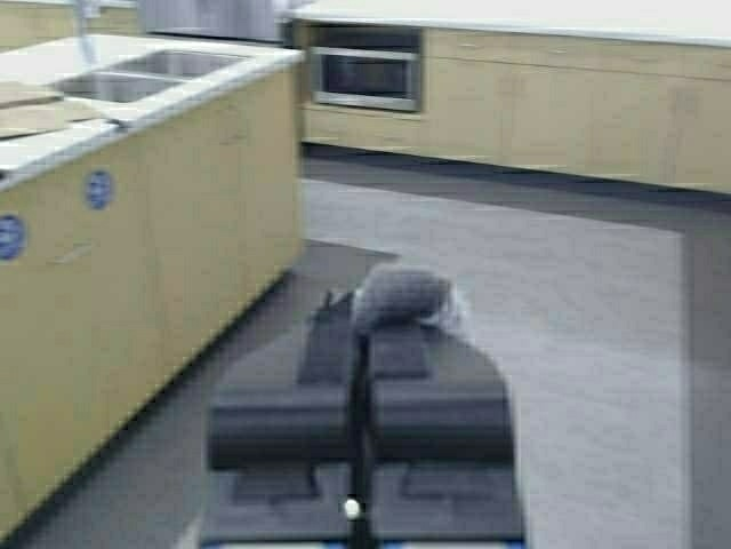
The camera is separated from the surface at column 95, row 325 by 172 centimetres.
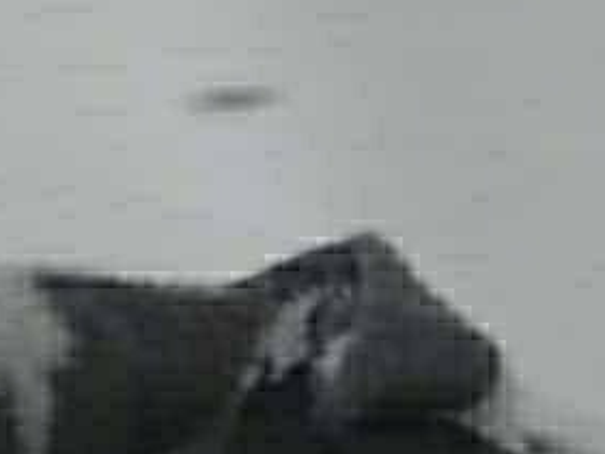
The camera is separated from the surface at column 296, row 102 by 28 centimetres.
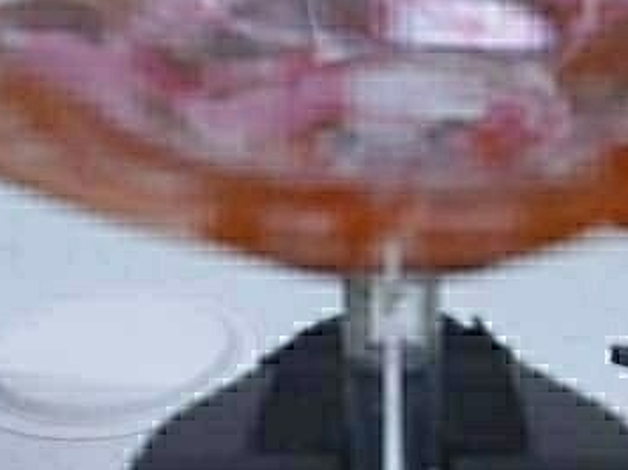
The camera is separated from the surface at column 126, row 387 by 82 centimetres.
